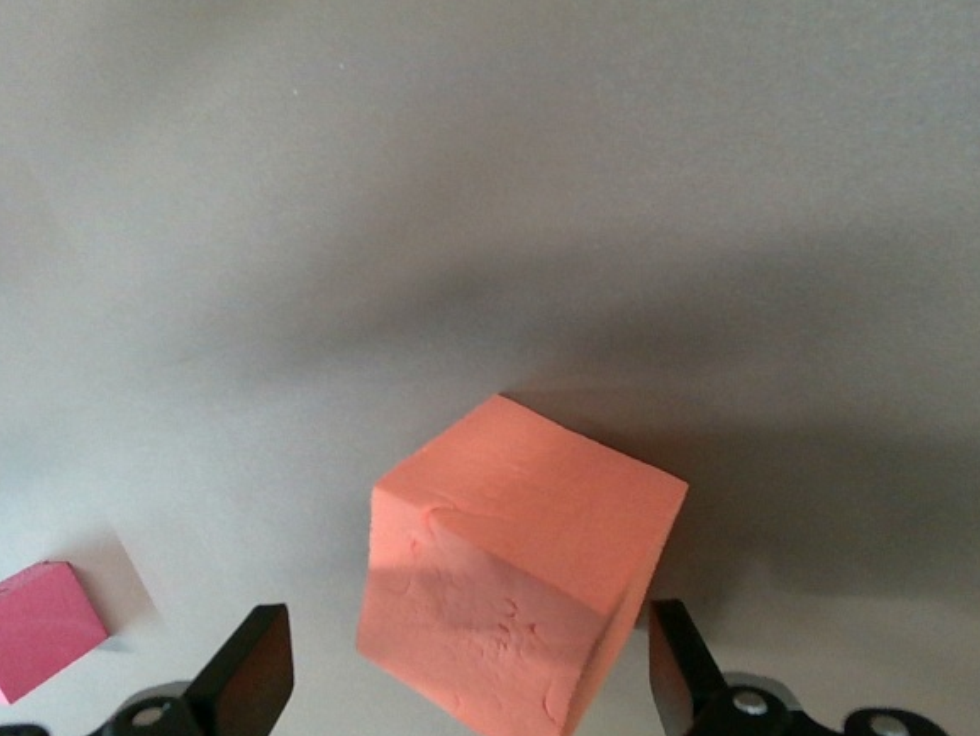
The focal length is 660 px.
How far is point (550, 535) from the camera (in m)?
0.130
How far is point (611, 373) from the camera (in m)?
0.164
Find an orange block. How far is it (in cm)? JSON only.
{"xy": [511, 601], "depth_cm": 12.4}
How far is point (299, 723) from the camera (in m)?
0.279
